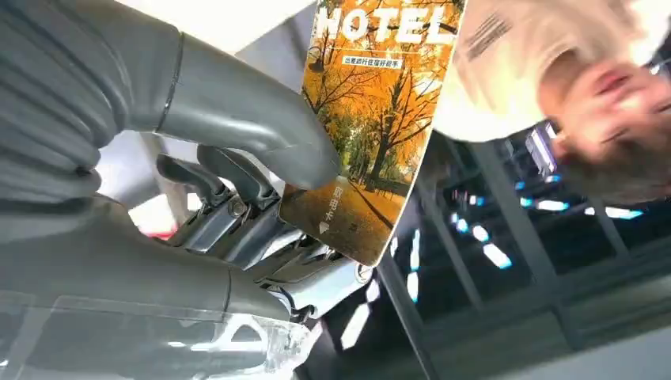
### What depth does the camera see the surface at (228, 44) at? Reply in plain English.
Maybe 0.52 m.

